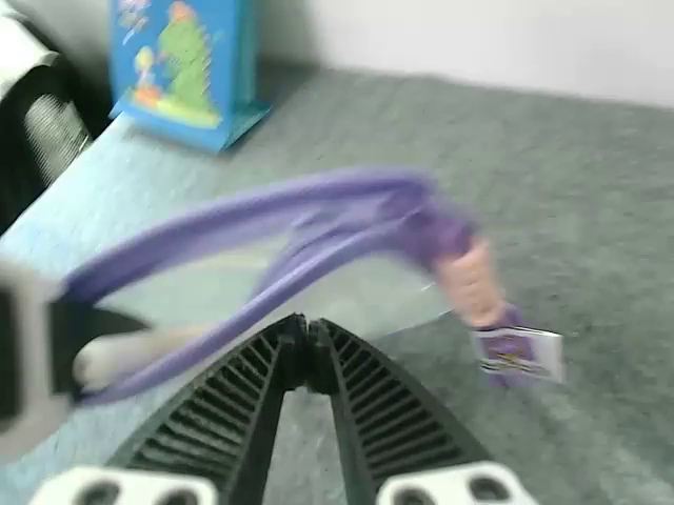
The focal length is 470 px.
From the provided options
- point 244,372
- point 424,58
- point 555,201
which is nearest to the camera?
point 244,372

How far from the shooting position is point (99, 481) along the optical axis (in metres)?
0.07

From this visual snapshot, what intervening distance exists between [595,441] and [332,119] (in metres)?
0.37

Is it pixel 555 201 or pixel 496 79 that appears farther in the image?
pixel 496 79

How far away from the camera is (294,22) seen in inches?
20.96

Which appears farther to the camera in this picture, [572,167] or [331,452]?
[572,167]

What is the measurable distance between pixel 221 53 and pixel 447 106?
235 mm

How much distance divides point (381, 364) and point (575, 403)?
226 mm

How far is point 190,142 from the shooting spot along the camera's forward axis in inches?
21.35

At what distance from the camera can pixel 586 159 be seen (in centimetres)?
38.5

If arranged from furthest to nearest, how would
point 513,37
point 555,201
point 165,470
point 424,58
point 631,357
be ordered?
point 424,58
point 513,37
point 555,201
point 631,357
point 165,470

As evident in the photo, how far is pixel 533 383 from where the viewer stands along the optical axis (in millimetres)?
300

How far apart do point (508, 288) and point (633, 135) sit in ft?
0.57

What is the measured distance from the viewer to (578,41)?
38.5 centimetres

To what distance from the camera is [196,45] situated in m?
0.51

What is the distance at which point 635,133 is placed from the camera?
385mm

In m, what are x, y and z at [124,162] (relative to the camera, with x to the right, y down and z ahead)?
(-0.263, -0.107, 0.563)

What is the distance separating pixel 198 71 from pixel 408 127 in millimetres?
237

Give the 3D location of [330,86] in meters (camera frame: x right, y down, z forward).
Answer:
(-0.020, -0.187, 0.535)

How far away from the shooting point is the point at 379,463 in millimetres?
86

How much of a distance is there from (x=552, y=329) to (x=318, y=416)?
168 millimetres

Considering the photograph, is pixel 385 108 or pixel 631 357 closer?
pixel 631 357

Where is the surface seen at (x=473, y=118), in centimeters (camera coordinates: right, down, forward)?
(11.7, -12.6, 44.5)
